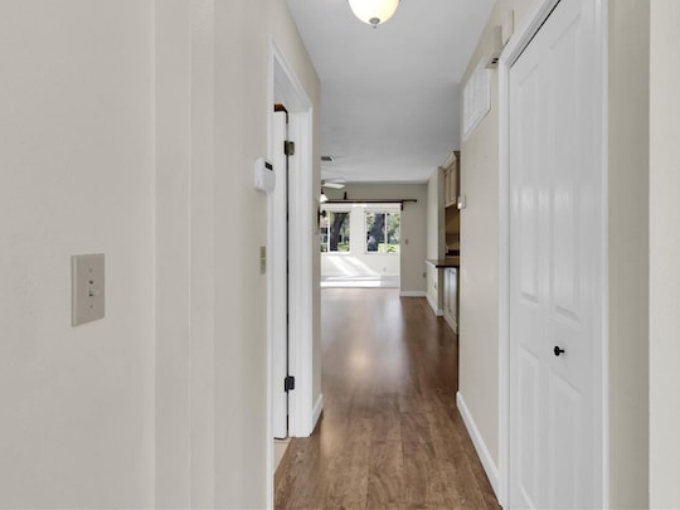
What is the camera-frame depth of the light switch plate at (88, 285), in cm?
74.6
